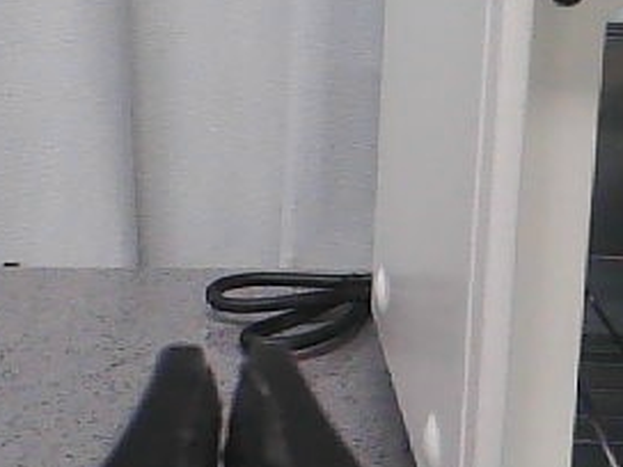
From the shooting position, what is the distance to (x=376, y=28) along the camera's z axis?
590 mm

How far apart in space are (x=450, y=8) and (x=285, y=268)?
13.59 inches

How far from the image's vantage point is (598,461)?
0.362 meters

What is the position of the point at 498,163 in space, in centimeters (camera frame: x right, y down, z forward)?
(4.3, -1.6, 26.5)

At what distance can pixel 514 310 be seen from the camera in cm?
28.1

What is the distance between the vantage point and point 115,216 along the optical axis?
2.017 feet

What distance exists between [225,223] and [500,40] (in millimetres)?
401

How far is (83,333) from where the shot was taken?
53.2cm

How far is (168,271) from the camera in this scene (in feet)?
2.014

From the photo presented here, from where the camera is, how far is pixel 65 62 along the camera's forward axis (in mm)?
584

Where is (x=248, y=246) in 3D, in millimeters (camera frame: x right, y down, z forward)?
(-36, 7, 645)

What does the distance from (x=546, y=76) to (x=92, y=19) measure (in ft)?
1.203

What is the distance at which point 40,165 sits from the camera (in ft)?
1.971

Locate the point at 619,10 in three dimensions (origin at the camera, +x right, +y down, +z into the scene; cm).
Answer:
(6.9, -5.1, 25.8)

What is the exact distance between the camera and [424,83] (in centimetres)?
36.1

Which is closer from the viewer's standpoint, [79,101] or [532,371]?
[532,371]

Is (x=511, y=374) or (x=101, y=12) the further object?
(x=101, y=12)

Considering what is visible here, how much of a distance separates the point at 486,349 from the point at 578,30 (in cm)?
7.9

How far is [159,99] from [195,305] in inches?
4.90

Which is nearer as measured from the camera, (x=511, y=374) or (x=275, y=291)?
(x=511, y=374)

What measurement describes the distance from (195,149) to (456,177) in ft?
1.146
